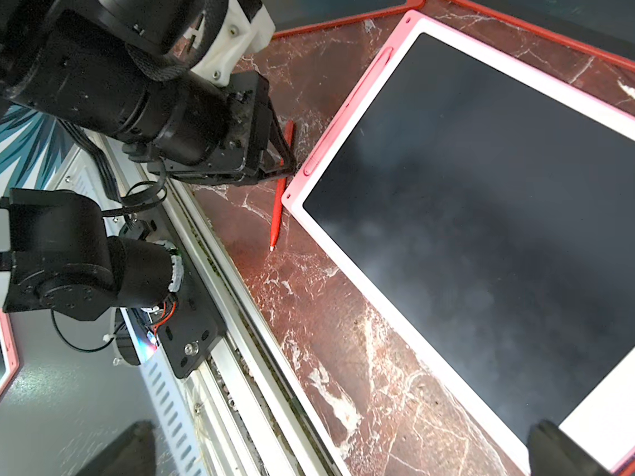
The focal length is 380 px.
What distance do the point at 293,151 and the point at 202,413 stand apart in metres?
0.241

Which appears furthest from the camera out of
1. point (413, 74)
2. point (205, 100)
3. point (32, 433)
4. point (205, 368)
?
point (32, 433)

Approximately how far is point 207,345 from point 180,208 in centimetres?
15.1

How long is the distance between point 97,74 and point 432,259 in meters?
0.220

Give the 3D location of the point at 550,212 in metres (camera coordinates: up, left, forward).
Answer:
(0.015, -0.145, 0.224)

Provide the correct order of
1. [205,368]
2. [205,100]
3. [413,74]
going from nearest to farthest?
[205,100]
[413,74]
[205,368]

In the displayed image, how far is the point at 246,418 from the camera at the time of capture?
33.3 centimetres

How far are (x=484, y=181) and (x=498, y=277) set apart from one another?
2.42 inches

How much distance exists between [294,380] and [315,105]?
22.8 centimetres

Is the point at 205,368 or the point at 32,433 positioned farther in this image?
the point at 32,433

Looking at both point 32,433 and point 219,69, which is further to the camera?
point 32,433

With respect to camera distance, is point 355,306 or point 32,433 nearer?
point 355,306

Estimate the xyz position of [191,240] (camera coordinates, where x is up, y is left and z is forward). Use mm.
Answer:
(-1, 132, 404)

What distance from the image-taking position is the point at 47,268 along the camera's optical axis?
0.278 meters

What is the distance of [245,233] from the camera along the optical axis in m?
0.370

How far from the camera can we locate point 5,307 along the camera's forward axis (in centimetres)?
28.9

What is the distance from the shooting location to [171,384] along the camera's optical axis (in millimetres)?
385

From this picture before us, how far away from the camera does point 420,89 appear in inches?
11.30

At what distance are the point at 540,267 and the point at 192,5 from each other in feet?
0.756

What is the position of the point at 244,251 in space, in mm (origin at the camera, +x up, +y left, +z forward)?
(-11, 69, 367)

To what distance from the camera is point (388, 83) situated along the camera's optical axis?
0.303 m

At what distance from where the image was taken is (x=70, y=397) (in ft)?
1.553

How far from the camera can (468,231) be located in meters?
0.250
